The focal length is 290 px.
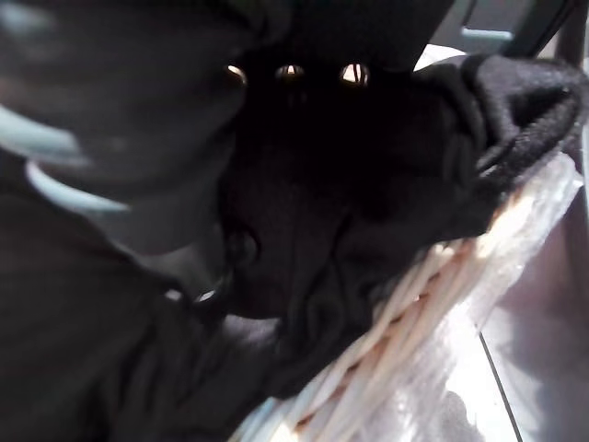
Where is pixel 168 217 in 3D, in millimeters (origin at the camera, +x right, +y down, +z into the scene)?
(-31, -5, 80)

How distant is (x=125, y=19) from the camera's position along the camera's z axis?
0.045m

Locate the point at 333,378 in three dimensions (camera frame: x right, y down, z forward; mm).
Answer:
(18, 48, 98)

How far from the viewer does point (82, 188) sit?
0.232 ft

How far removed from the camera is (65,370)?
9.0 cm

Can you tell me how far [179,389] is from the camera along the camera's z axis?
0.326 ft

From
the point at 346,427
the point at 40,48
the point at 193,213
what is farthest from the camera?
the point at 346,427

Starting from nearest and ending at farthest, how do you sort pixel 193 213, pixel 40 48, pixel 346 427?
pixel 40 48 < pixel 193 213 < pixel 346 427

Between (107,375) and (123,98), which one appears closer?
(123,98)

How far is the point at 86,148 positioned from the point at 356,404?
0.405ft

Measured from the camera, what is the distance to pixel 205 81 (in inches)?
2.43

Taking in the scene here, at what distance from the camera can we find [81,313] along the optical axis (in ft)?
0.314

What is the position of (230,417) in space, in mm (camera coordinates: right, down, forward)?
(-16, 59, 95)

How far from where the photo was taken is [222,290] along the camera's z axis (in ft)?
0.345

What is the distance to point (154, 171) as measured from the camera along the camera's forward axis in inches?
2.74

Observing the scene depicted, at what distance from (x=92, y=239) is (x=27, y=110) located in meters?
0.054

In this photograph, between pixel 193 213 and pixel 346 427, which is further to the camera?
pixel 346 427

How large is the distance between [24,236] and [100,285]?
0.027m

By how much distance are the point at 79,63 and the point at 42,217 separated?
0.221 ft

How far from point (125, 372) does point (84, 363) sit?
0.043 ft

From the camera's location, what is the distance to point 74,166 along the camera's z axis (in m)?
0.064

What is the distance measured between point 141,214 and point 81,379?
60 millimetres
